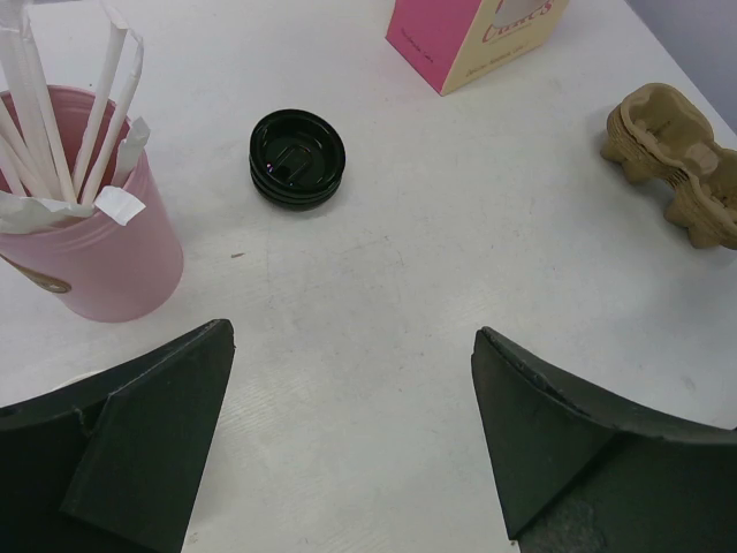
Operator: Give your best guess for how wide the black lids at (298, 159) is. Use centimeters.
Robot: 9.1
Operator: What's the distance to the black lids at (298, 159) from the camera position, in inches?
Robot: 17.3
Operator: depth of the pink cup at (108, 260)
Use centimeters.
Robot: 28.4
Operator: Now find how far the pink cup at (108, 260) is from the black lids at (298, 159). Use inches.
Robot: 8.3
